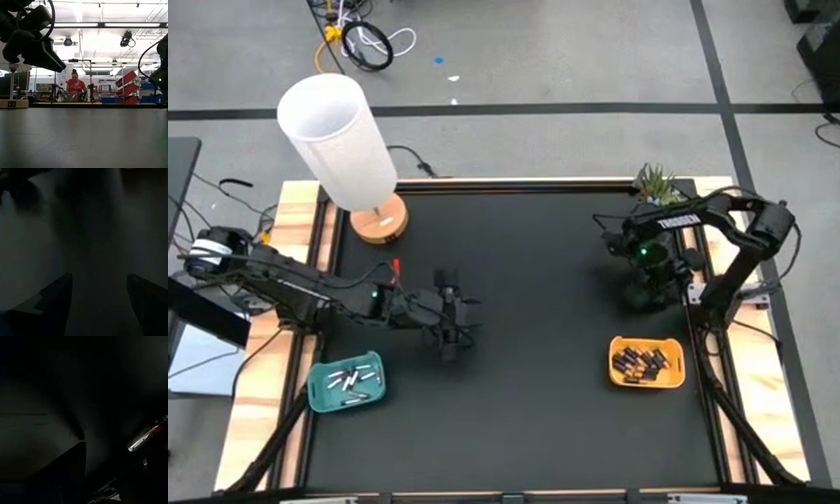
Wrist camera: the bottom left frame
[INFO] alignment offset from the tool axis to the dark cylindrical battery @ x=147, y=437: 27 mm right / 0 mm up
[INFO] the dark cylindrical battery @ x=147, y=437 ahead of fingertips along the tool axis: 13 mm
